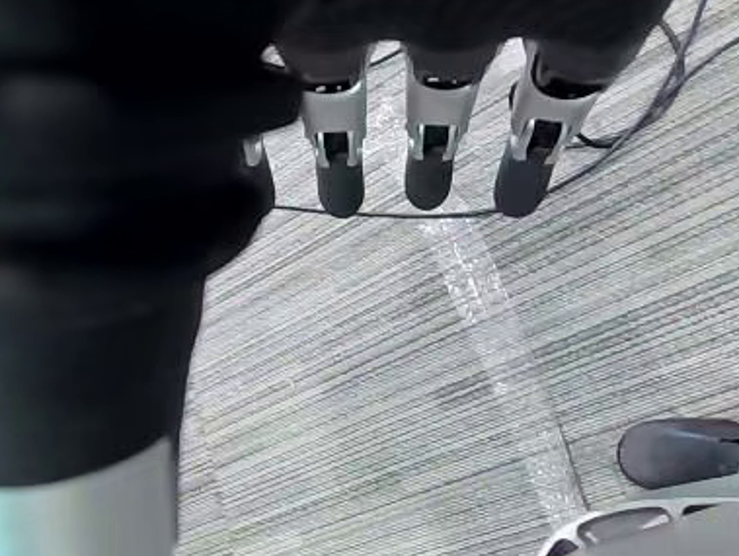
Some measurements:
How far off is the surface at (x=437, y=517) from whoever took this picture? around 0.631 metres
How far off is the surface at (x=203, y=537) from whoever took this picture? around 0.739 metres
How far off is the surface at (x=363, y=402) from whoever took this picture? around 0.691 metres
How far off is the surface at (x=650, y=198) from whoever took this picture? around 0.614 metres
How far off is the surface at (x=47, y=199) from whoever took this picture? around 0.047 metres
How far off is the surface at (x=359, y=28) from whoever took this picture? around 0.077 metres
